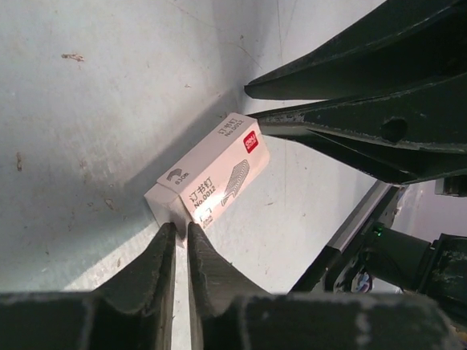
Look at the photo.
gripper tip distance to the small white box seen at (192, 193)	0.017 meters
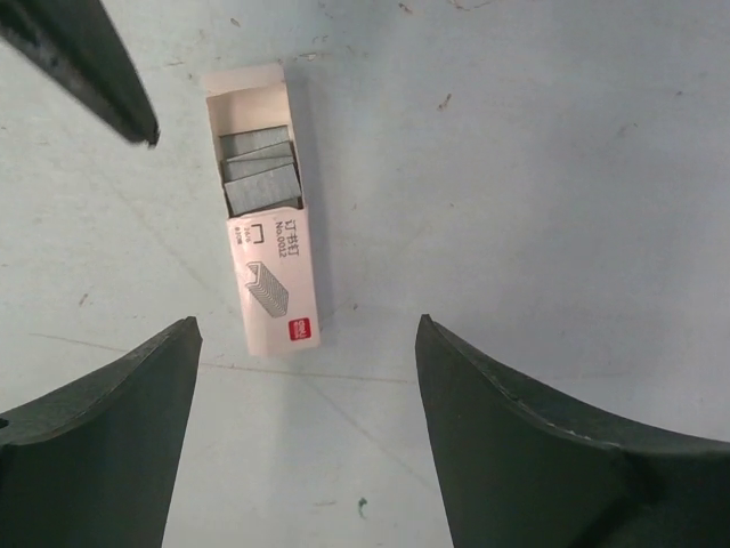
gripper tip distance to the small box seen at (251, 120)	0.080 meters
